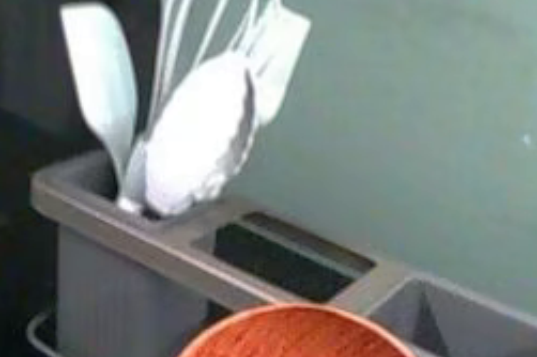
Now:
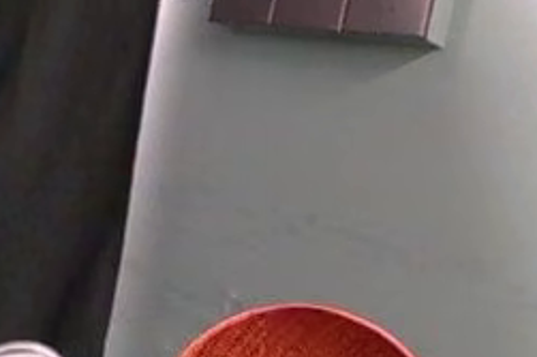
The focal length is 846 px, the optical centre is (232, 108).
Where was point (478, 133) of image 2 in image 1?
out of view
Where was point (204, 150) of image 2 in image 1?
out of view
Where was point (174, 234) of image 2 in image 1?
out of view
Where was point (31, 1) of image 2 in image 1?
out of view
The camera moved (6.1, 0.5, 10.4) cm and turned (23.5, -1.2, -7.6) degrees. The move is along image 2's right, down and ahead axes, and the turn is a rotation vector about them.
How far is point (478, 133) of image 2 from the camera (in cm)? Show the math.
Match in image 1: out of view, so can't triangulate
Depth ≈ 71.9 cm
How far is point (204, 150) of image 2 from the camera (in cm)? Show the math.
Match in image 1: out of view, so can't triangulate
Depth ≈ 92.2 cm
